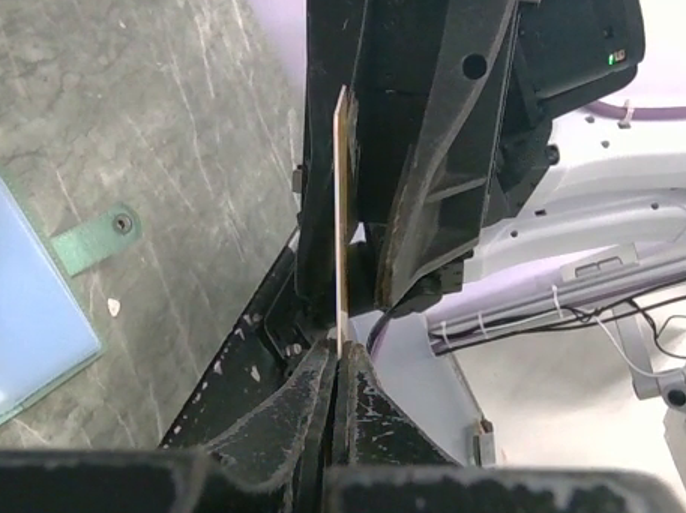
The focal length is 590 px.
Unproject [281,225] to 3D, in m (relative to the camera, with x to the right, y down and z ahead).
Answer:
(-0.056, -0.028, 0.548)

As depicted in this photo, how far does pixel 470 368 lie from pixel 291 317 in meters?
0.715

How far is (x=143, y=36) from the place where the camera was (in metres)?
0.446

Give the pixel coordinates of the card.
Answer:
(341, 221)

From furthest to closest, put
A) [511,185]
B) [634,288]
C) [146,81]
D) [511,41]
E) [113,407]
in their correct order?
[634,288], [146,81], [511,185], [113,407], [511,41]

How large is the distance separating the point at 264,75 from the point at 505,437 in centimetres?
89.2

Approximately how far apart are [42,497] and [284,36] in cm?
72.8

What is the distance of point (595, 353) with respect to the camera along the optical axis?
1077 millimetres

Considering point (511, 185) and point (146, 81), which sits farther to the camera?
point (146, 81)

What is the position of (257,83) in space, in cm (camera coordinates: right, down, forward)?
(-8.6, -17.4, 60.4)

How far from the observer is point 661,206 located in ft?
1.393

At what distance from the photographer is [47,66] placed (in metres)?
0.348

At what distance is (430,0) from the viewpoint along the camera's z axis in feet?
0.659

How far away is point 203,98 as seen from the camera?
498 millimetres

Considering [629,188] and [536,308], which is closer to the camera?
[629,188]

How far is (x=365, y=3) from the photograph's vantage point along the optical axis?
194 millimetres

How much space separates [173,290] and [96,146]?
0.098 metres

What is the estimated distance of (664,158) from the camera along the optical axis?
360 millimetres
